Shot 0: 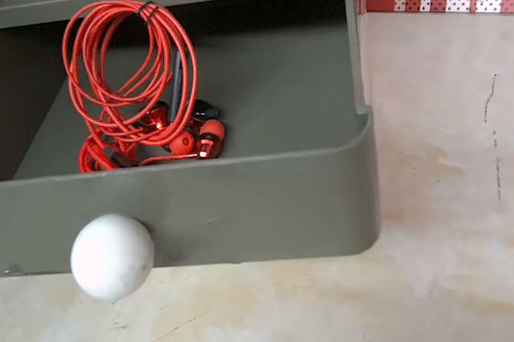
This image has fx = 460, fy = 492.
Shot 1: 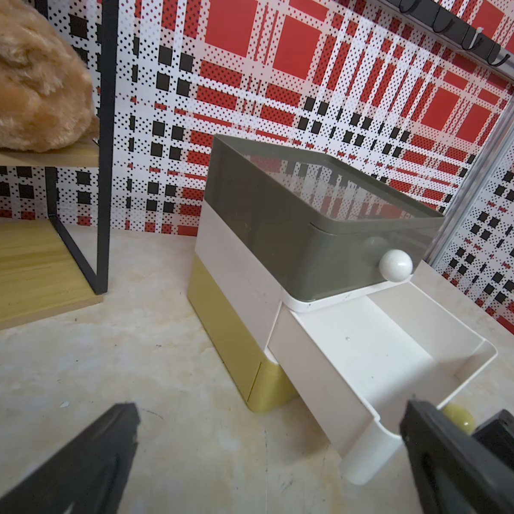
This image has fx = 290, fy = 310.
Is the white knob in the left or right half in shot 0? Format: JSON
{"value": "left"}

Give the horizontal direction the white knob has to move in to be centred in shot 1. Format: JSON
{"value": "left"}

